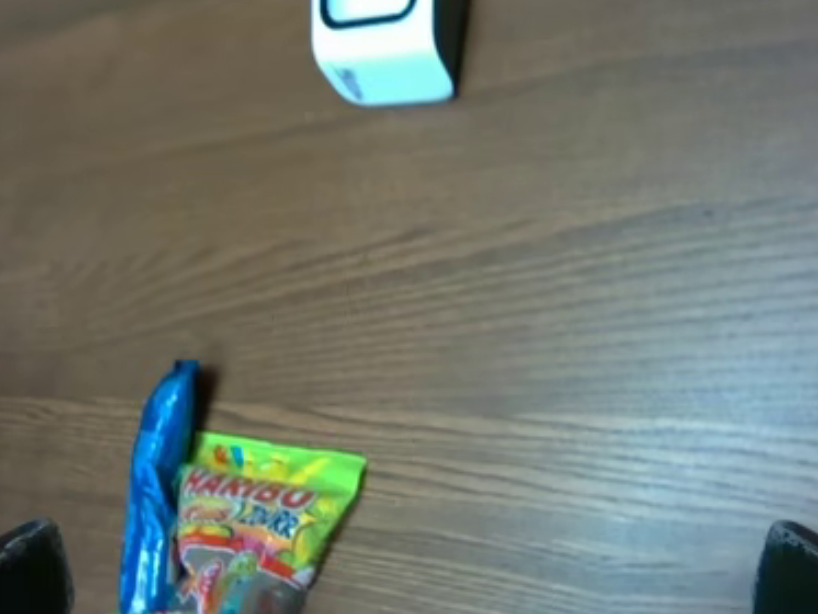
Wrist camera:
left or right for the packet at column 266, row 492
left
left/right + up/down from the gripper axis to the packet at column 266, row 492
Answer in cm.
9.0 cm left, then 22.2 cm down
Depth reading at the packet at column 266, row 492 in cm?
44.3 cm
